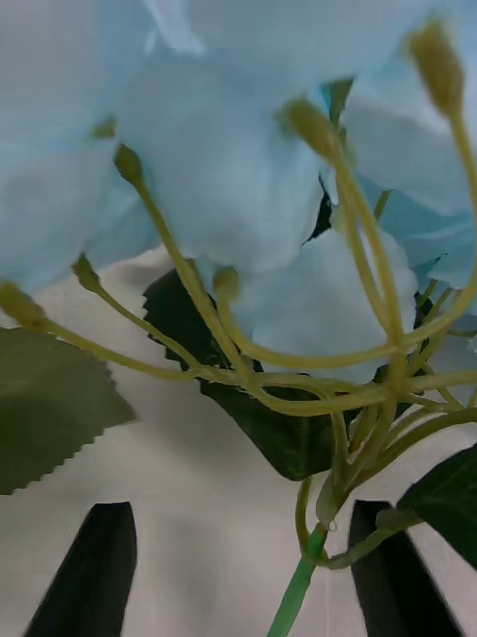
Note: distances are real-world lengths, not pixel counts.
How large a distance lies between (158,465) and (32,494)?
0.045 meters

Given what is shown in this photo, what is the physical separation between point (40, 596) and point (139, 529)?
1.63 inches

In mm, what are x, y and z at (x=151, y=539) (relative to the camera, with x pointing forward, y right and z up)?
(125, -26, -71)

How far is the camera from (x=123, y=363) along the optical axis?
127 millimetres

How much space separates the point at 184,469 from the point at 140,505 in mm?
19

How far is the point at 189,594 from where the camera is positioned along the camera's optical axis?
123 mm

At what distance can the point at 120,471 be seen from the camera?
0.126m

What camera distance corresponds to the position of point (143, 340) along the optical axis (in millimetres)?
127

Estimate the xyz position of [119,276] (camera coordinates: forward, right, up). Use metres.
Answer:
(0.129, -0.038, 0.014)

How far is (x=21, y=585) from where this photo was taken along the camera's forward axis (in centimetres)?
12.9

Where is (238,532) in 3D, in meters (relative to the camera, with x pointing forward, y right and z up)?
(0.122, 0.002, -0.067)

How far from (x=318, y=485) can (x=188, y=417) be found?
0.046 metres

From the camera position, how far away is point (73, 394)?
128 mm

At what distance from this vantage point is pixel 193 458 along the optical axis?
12.4 centimetres

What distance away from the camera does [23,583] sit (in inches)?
5.06

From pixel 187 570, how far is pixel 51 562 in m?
0.046

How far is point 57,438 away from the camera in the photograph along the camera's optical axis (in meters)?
0.129

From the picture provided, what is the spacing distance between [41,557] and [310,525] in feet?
0.293
